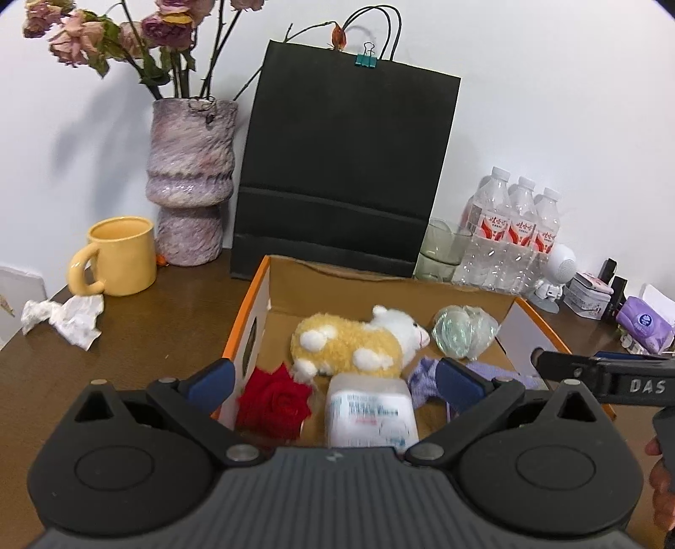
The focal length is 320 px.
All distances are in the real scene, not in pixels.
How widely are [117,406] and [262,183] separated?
0.355 m

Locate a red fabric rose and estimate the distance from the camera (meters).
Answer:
[274,401], 0.199 meters

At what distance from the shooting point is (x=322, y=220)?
1.338ft

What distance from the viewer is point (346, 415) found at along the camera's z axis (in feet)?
0.663

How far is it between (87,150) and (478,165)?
2.415 feet

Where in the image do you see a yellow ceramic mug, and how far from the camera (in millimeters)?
[118,256], 310 millimeters

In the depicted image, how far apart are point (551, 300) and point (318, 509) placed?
0.684 meters

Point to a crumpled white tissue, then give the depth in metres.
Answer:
[68, 315], 0.251 metres

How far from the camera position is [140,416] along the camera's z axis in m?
0.077

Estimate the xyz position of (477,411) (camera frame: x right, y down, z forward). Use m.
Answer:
(0.038, 0.035, 0.074)

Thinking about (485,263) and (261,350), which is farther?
(485,263)

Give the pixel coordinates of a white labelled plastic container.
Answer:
(369, 414)

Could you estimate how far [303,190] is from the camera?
1.279 ft

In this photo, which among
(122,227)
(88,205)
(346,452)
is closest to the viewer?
(346,452)

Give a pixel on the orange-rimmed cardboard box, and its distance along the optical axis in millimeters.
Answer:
[249, 313], 253 millimeters

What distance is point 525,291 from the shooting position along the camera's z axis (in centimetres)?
56.6

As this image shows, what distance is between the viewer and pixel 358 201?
39.7cm

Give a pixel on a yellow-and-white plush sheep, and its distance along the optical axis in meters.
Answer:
[359, 340], 0.261 meters

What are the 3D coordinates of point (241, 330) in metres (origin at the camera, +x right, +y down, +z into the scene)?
(-0.070, 0.035, 0.223)

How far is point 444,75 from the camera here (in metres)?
0.318

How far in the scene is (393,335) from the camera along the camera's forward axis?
28.4cm

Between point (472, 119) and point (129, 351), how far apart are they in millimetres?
588

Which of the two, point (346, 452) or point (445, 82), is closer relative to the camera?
point (346, 452)
